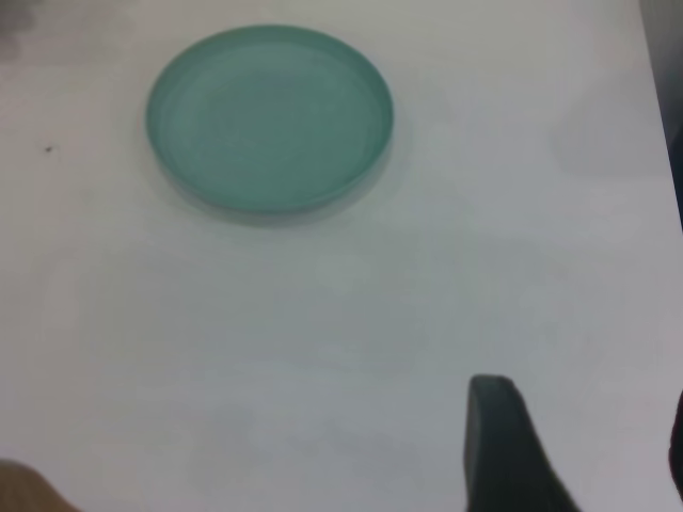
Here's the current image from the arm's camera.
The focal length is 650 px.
camera to the green plate located at (270, 115) distance pls
Answer in a sentence.

The camera is 0.559 m from the green plate located at (270, 115).

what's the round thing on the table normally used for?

serving or holding food

camera distance: the surface at (342, 473) less than the surface at (513, 58)?

yep

Give me the range from the camera to the surface at (66, 25). Tell me briefly.

Somewhere near 0.609 m.

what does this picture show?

a round green plate sits on a whitish tabletop, with dark gripper parts poking in at the lower right and a bit of something brown at the lower left.

What's the range from the camera to the surface at (185, 242)? Answer in a sentence.

I'd say 0.497 m.

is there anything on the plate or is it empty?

it's empty

